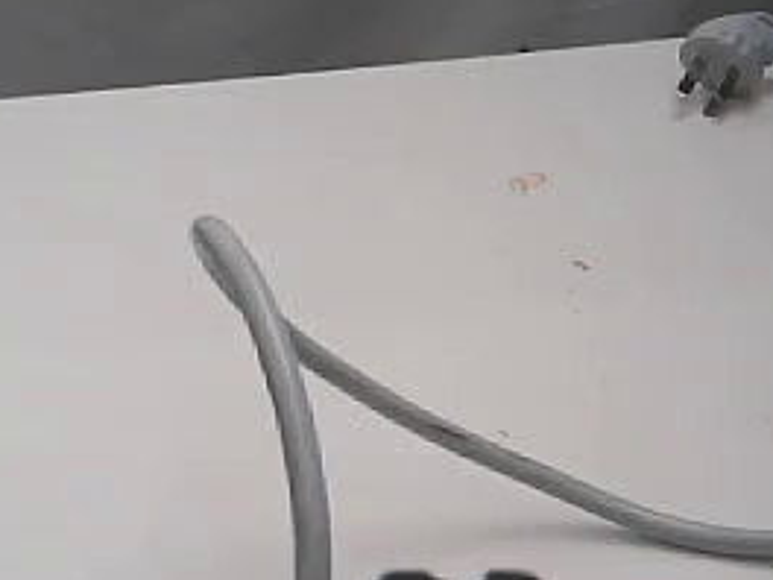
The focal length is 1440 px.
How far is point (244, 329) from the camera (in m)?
0.502
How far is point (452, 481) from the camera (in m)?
0.425
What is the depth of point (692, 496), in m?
0.411
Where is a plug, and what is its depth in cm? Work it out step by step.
Position in the image: (733, 62)
Opposite edges: (724, 15), (759, 92)
Apparent span = √((759 - 724)² + (92 - 15)²) = 85 px
Real span ≈ 3.6 cm
Distance = focal length · real span / apparent span = 1440 · 3.6 / 85 = 61.0 cm
